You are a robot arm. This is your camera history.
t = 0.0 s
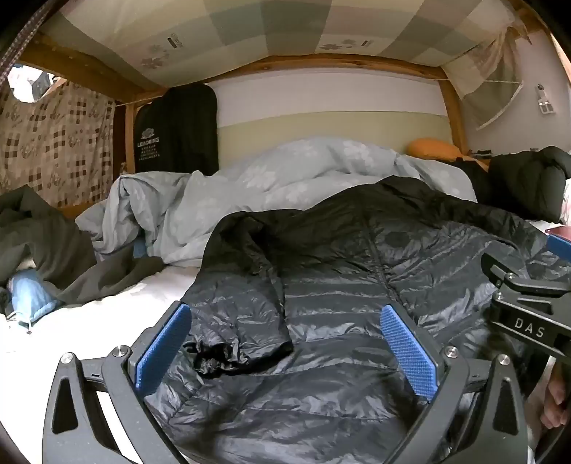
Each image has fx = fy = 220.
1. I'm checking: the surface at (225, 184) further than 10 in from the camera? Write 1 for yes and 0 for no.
1
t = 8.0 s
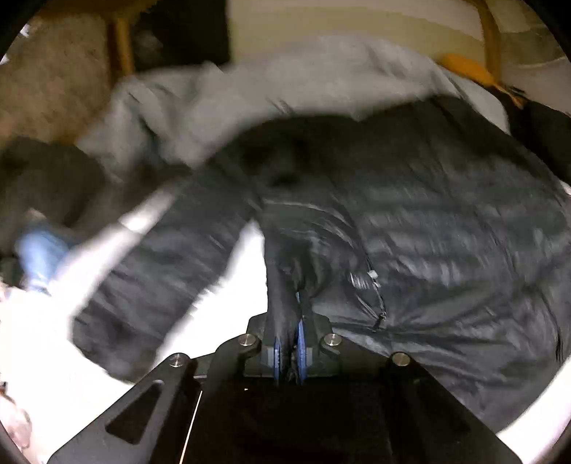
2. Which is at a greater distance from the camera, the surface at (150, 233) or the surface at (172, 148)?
The surface at (172, 148)
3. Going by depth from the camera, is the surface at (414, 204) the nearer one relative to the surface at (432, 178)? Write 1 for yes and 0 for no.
1
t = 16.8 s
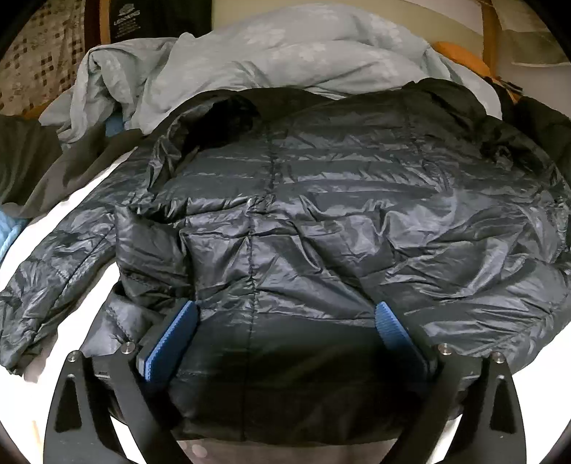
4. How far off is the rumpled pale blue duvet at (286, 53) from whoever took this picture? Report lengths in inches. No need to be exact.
15 in
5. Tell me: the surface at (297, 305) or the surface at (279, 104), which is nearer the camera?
The surface at (297, 305)
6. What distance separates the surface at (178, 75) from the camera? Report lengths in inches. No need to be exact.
16 in
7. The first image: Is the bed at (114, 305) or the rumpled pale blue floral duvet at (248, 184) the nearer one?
The bed
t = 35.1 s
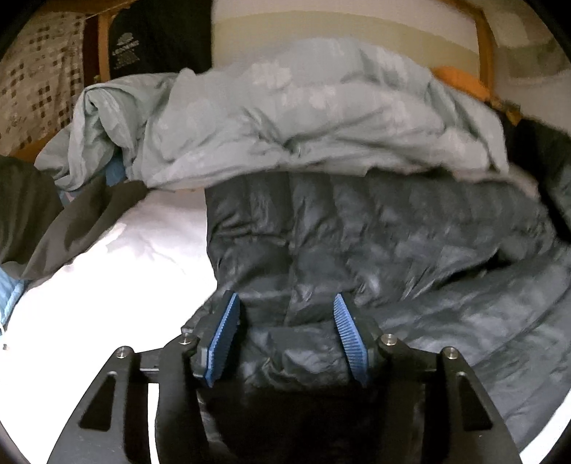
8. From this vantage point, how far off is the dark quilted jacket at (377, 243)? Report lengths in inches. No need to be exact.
8 in
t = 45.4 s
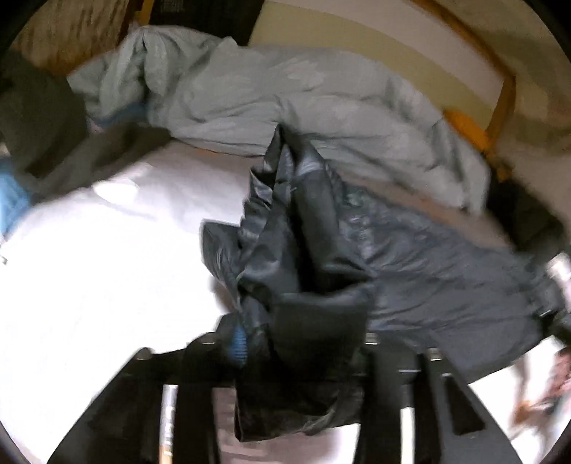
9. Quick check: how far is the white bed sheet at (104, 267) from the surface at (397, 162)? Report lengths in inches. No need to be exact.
24 in
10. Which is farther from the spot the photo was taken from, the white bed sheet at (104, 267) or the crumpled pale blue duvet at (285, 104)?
The crumpled pale blue duvet
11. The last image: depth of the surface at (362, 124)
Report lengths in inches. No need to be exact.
18 in
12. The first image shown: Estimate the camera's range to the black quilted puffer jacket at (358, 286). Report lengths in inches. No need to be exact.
12 in
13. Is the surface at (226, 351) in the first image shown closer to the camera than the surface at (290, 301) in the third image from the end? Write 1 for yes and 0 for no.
0
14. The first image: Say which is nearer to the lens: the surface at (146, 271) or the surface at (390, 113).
The surface at (146, 271)
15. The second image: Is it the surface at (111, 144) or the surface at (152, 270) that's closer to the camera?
The surface at (152, 270)
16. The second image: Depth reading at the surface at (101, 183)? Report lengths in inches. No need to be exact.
14 in
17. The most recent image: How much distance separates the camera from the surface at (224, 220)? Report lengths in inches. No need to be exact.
11 in
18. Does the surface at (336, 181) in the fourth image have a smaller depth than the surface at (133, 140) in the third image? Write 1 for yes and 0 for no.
1
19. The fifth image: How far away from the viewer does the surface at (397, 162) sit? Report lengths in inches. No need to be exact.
20 in
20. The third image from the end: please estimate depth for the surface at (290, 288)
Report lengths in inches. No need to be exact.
4 in
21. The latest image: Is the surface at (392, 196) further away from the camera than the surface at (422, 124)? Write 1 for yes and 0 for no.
0
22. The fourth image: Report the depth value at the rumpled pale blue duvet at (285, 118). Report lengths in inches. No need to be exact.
16 in
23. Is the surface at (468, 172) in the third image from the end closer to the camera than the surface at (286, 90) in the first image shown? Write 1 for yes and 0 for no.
1
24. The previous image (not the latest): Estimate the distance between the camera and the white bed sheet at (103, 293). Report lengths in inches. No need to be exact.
7 in
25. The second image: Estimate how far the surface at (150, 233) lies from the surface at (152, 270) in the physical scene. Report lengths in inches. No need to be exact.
3 in
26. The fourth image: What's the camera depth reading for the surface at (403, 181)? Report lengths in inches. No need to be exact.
10 in
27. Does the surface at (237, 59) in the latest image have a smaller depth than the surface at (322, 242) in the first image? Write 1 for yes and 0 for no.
0
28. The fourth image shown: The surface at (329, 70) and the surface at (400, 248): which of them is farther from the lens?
The surface at (329, 70)
